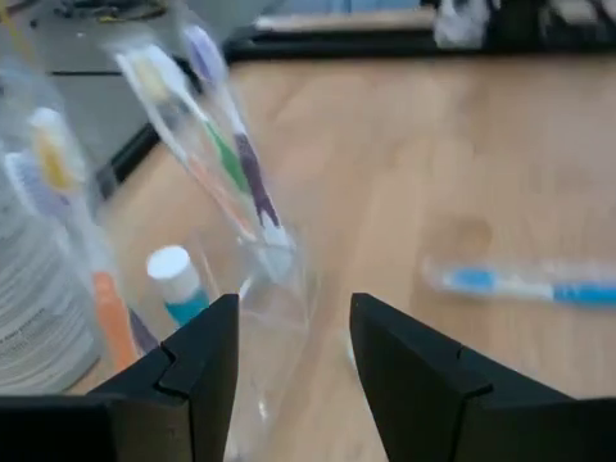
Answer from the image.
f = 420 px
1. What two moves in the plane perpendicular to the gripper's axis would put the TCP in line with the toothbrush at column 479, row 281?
13.9cm to the right, 6.8cm down.
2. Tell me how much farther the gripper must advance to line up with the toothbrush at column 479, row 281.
15.2cm.
